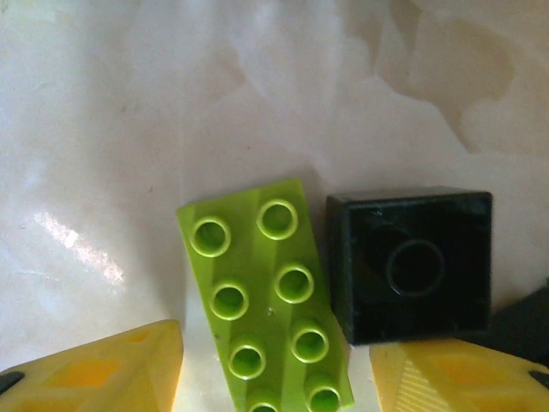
Q1. Looking from the camera, should the label 'the lime-green studded lego at 262,292 is on the left of the black lego at 412,266' be rejected?
(A) no
(B) yes
A1. (A) no

Q2. If you rotated the image a half turn, which side of the black lego at 412,266 would the lime-green studded lego at 262,292 be on, right or left?
(A) right
(B) left
A2. (A) right

